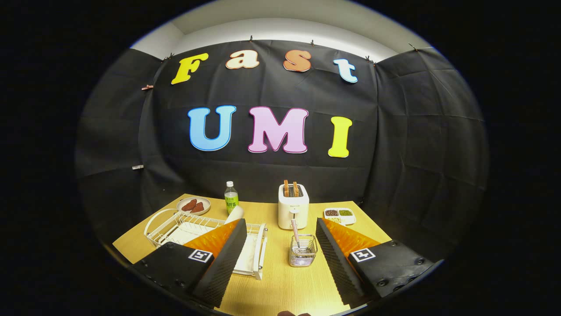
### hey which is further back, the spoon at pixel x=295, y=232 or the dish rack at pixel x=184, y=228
The dish rack is deeper.

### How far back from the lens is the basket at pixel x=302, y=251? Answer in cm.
It's about 39.7 cm away.

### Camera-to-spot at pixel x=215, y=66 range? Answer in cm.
About 68.2 cm.

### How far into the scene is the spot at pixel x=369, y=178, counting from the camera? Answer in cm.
Approximately 98.5 cm.

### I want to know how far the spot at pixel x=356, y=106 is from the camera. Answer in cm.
Maybe 85.1 cm.

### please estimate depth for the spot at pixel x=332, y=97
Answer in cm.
Its depth is about 82.2 cm.

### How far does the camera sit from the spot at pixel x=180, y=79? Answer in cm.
Looks like 65.8 cm.

